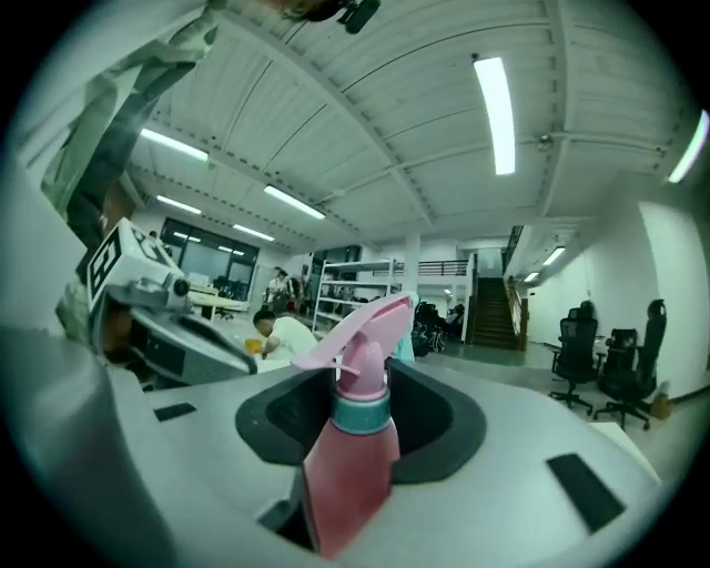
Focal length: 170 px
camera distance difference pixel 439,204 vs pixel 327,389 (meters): 2.54
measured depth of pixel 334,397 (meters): 0.08
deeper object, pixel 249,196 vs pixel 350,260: pixel 350,260
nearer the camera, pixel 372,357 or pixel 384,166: pixel 372,357
